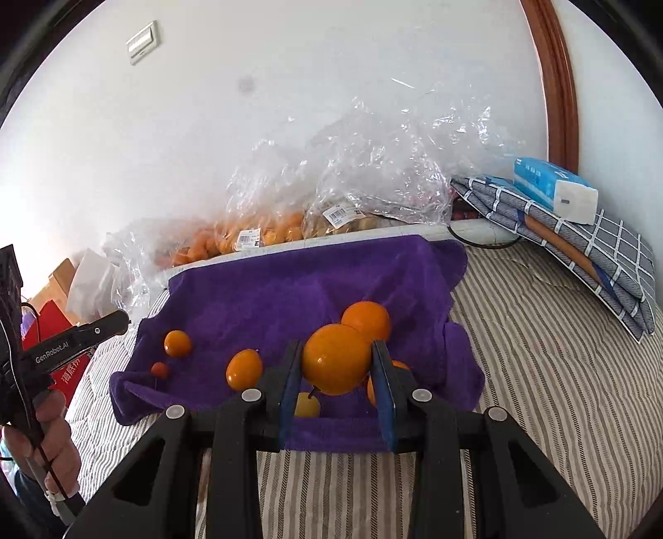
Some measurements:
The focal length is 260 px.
required jaw opening for the orange @ x=337, y=354 (inches)	1.2
the purple towel @ x=265, y=302 to the orange @ x=337, y=354 straight line (inches)	8.0
